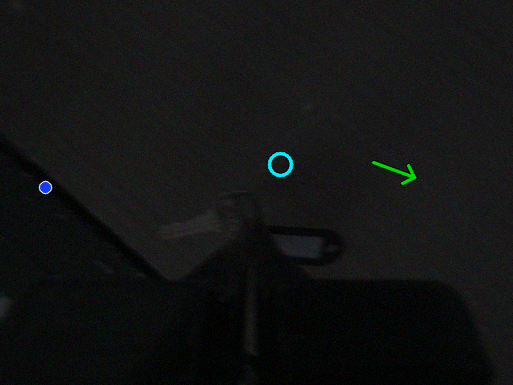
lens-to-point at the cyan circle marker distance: 256 mm.
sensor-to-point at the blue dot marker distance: 281 mm.
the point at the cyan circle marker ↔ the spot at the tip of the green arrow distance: 106 mm.
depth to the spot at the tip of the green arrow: 246 mm.
